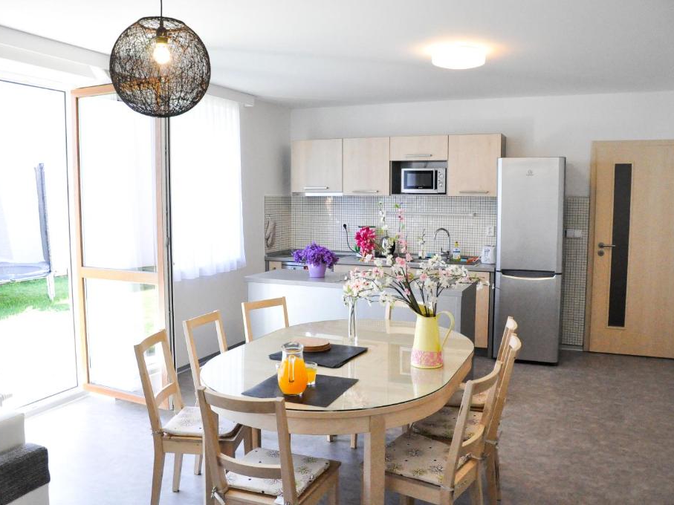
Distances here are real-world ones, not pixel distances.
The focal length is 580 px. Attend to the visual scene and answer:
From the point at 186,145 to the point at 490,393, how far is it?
366cm

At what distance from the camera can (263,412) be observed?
1.97 metres

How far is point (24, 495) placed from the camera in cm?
242

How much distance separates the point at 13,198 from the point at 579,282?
7.21 meters

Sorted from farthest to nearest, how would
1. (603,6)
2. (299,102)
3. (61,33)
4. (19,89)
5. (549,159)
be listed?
(19,89) > (299,102) > (549,159) > (61,33) > (603,6)

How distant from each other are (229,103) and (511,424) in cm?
381

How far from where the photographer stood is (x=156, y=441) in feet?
8.91

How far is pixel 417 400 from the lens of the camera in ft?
7.49

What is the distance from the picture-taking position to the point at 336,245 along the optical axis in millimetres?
6751

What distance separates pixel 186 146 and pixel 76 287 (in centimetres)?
149

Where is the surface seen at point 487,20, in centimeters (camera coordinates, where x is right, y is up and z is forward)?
(85, 131, 327)

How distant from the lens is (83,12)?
3.21 m

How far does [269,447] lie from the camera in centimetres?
356

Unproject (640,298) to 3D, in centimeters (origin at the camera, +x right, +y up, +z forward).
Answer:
(295, -44, 559)

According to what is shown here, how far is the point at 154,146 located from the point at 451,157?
298 centimetres

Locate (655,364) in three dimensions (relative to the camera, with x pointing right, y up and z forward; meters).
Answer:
(2.97, -1.04, 5.36)

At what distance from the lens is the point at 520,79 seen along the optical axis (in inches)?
194

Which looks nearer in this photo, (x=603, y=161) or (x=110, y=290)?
(x=110, y=290)

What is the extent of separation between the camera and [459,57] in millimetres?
3911

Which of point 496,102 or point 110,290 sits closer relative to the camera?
point 110,290

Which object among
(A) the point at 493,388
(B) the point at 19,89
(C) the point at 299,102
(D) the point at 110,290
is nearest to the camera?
(A) the point at 493,388

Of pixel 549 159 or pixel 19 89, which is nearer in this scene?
pixel 549 159

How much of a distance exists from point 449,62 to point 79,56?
2540 millimetres
